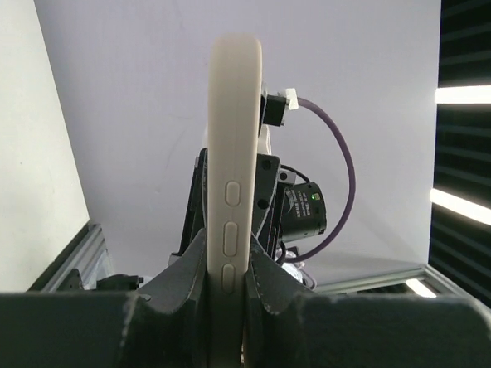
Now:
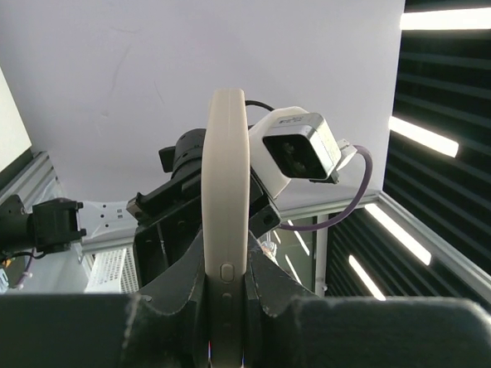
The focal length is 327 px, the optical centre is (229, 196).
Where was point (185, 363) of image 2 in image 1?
on the gripper
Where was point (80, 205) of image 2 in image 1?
[141, 279]
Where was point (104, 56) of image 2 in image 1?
[162, 140]
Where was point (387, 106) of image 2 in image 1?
[428, 180]
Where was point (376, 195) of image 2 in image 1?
[422, 269]
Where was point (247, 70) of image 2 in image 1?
[292, 149]
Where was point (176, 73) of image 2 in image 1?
hidden
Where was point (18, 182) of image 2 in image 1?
[77, 256]
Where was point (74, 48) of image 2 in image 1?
[135, 133]
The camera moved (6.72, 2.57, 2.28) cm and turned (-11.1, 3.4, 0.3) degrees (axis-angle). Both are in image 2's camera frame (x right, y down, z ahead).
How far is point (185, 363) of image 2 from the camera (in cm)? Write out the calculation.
Match in image 1: it moves with the camera, so can't triangulate
Estimated depth ≈ 6.4 cm
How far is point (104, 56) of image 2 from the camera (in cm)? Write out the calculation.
Match in image 1: (162, 140)
Lens distortion: small
Without the rotation = (162, 140) rotated by (11.1, -3.4, -0.3) degrees = (137, 71)
Shift in x = 137 - 104 = 33 px
Pixels from centre = 137 - 229 = -92 px
Depth = (focal length · move right - pixels from centre · move ahead) / shift = (327 · 6.72 - (-92) · 2.28) / 33 = (2197.44 - (-209.76)) / 33 = 2407.2 / 33 = 72.9 cm
